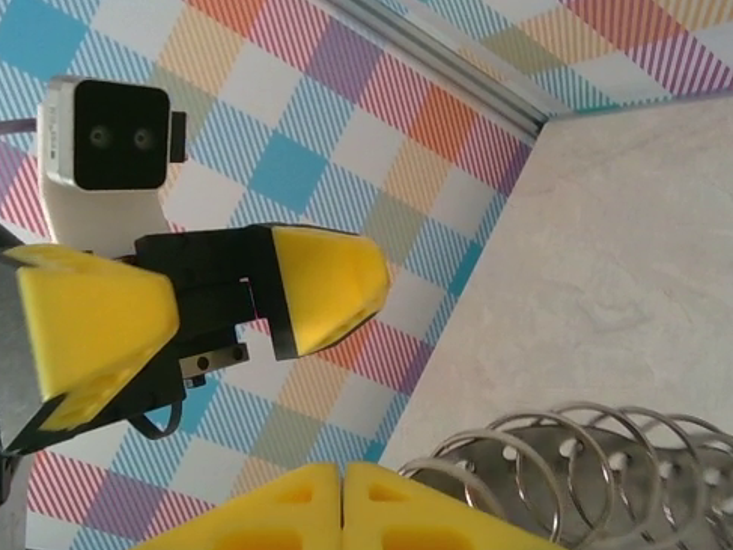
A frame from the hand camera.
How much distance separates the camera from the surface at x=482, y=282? The depth is 833 mm.
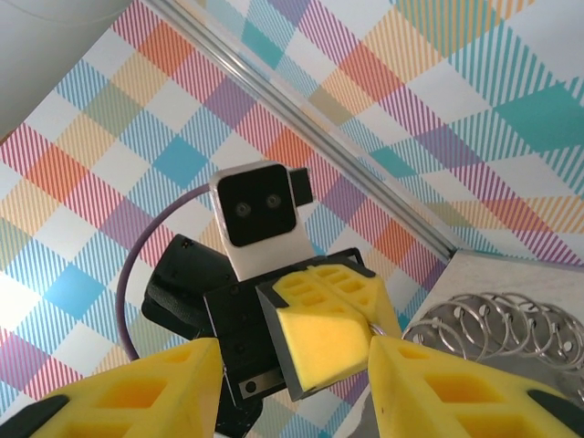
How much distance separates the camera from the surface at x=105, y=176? The depth is 750 mm.
